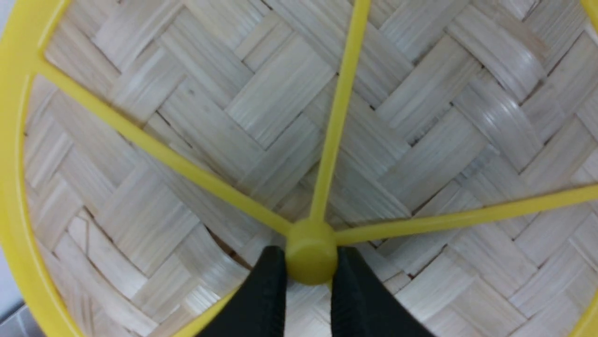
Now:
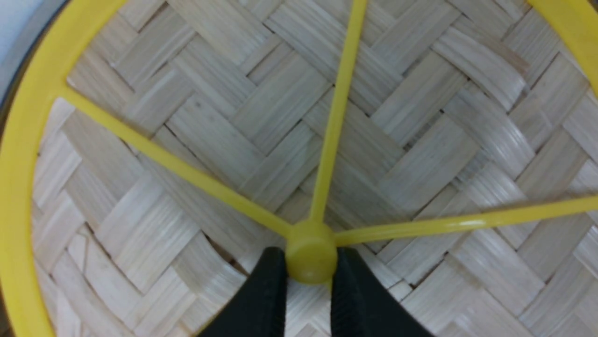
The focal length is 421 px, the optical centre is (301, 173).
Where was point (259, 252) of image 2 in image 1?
moved
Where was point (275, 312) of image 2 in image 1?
on the gripper
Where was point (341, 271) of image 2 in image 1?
on the gripper
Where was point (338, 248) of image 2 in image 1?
on the gripper
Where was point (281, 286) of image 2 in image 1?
on the gripper
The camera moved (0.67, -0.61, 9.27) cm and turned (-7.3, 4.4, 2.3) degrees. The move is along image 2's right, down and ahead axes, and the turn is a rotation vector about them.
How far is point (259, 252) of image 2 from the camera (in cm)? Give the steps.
Match in image 1: it moved, so can't triangulate
Estimated depth: about 11.8 cm
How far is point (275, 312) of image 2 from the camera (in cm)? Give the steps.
Match in image 1: it moves with the camera, so can't triangulate
Estimated depth: about 8.7 cm
